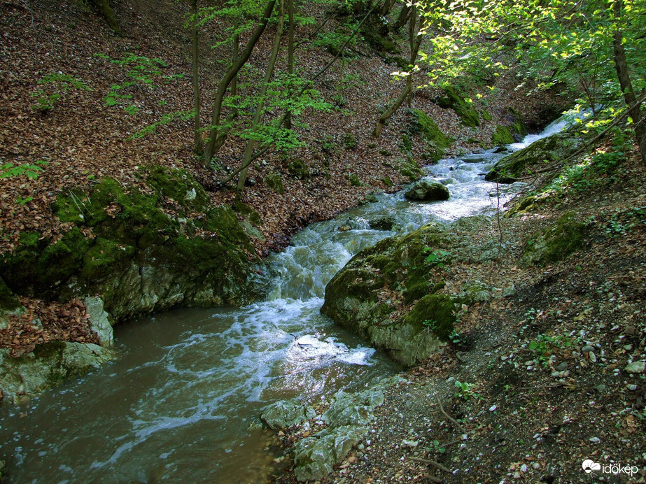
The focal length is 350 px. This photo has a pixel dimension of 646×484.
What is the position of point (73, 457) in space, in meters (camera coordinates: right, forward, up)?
(-2.89, 4.08, -2.49)

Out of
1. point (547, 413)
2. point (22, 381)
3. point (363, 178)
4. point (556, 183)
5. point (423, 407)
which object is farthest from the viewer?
point (363, 178)

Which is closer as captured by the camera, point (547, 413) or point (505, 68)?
point (547, 413)

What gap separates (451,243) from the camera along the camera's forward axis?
653 centimetres

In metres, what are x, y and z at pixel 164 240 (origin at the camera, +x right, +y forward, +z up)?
(-3.24, 7.22, 0.02)

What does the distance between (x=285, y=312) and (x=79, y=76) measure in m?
10.2

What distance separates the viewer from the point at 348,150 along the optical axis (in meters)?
14.8

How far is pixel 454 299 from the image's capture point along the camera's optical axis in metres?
5.25

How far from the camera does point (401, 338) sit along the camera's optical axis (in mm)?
5461

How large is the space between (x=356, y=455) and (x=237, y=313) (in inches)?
172

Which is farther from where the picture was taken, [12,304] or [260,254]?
[260,254]

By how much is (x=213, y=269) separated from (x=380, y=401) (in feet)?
15.8

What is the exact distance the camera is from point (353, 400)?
4445 mm

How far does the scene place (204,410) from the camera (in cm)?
482

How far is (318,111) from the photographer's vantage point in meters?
16.0

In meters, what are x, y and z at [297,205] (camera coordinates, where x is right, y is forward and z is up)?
(-0.82, 11.18, 1.17)

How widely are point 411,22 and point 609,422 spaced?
17423 millimetres

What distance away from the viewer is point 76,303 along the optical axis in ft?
19.6

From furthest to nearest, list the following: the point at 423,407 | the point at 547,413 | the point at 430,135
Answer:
the point at 430,135, the point at 423,407, the point at 547,413

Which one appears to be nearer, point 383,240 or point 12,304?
point 12,304

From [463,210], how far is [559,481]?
936cm

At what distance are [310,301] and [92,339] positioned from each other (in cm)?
408

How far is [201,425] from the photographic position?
454 centimetres
